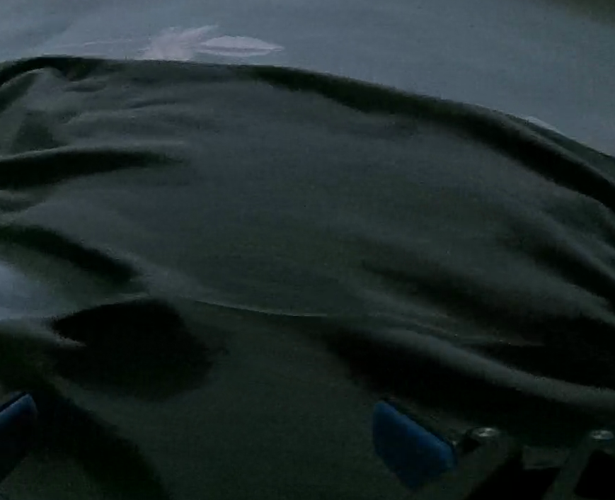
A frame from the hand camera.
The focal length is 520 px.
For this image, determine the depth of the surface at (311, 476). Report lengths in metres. 0.178
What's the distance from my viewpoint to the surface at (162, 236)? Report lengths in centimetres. 25.3
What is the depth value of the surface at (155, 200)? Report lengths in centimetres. 27.3
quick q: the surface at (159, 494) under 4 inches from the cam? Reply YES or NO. NO
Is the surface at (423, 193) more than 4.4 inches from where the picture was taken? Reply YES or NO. YES
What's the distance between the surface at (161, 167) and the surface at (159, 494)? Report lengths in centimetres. 18.5
